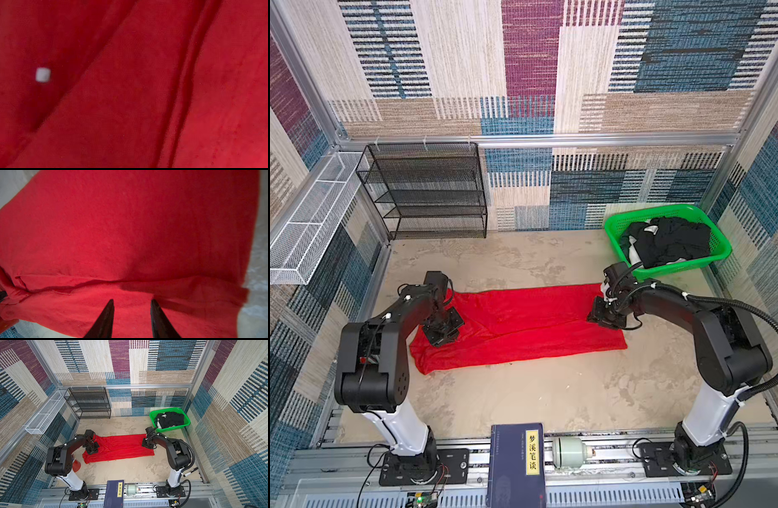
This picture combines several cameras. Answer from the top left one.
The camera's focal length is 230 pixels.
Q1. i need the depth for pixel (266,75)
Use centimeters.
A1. 7.5 centimeters

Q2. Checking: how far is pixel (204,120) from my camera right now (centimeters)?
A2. 7.6 centimeters

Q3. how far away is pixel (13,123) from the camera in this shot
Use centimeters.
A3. 8.1 centimeters

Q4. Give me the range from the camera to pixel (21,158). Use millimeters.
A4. 82 millimeters

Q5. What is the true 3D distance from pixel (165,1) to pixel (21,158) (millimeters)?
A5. 68 millimeters

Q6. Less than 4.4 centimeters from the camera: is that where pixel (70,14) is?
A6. no

